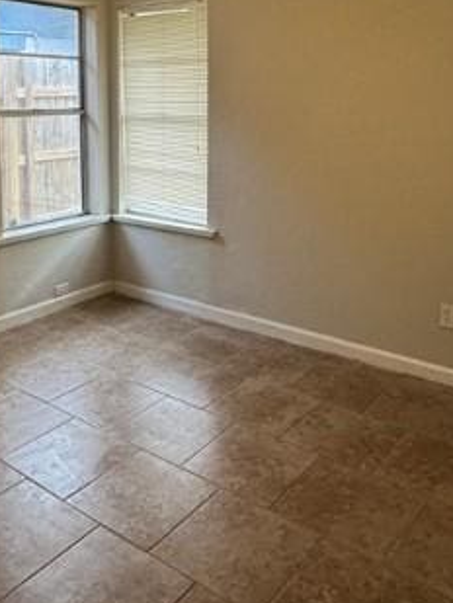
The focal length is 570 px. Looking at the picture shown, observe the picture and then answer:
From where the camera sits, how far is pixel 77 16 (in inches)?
139

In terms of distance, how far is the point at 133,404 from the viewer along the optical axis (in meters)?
2.85

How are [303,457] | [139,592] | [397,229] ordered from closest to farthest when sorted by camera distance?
1. [139,592]
2. [303,457]
3. [397,229]

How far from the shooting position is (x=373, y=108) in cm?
283

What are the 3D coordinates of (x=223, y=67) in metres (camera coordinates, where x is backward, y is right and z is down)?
(-3.20, -0.01, -1.42)

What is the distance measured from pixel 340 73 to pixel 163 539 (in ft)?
7.38

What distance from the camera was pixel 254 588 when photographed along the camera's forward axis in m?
1.93

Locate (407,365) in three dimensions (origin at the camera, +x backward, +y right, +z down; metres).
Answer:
(-3.17, 0.92, 0.27)

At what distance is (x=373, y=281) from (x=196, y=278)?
1.18m

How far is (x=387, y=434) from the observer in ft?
8.81

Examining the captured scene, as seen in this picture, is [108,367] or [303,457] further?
[108,367]

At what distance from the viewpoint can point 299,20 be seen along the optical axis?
2873mm

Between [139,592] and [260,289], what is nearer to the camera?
[139,592]

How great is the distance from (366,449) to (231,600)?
0.92 metres

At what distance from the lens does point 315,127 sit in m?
3.03

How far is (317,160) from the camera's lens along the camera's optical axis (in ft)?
10.1

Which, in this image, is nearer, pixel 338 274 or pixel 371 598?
pixel 371 598

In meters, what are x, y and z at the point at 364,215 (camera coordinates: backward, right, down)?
(-3.05, 0.72, -0.49)

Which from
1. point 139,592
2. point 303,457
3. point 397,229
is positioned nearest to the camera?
point 139,592

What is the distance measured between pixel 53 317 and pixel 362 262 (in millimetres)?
1994

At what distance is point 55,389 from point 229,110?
181cm

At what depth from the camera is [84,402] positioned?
286 centimetres

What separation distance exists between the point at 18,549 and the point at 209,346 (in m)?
1.63
